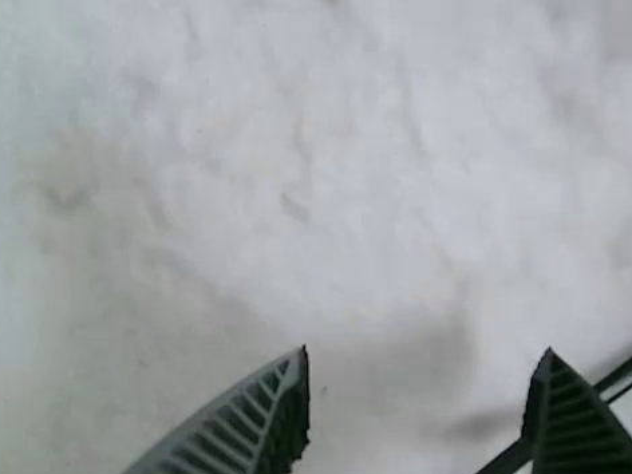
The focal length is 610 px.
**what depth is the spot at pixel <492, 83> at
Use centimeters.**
13.1

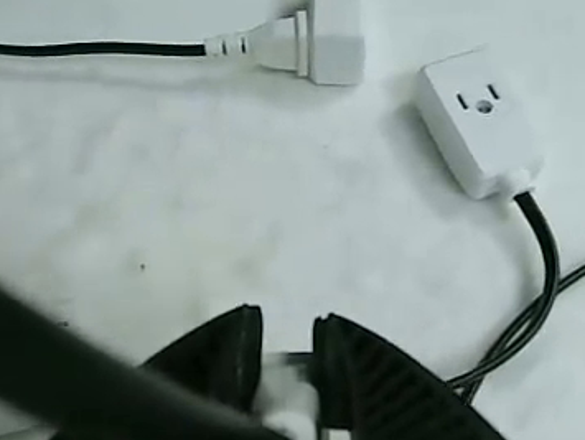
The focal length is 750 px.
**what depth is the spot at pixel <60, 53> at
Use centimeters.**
29.0

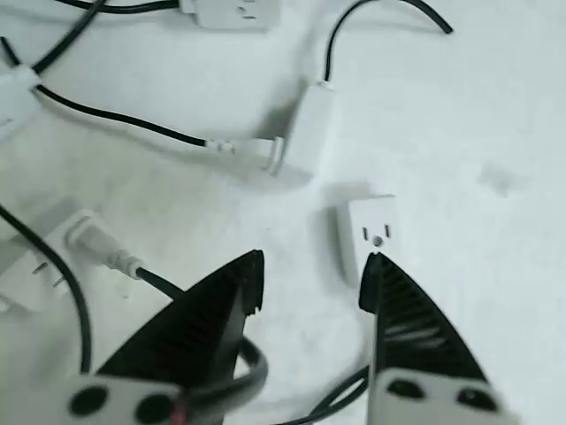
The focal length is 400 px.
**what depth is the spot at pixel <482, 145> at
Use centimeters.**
25.4

